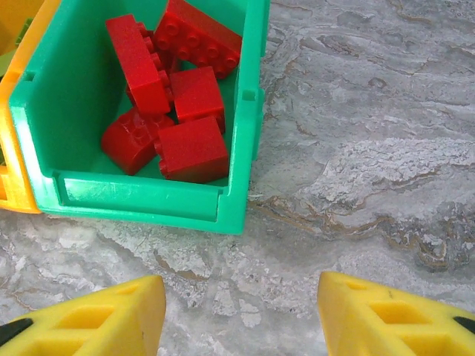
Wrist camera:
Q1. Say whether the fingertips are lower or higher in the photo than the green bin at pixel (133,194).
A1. In the photo, the fingertips appear lower than the green bin at pixel (133,194).

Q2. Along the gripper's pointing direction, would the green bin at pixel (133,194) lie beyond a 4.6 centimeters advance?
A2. Yes

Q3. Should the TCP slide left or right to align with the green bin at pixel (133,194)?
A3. To center on the green bin at pixel (133,194), the arm must translate left.

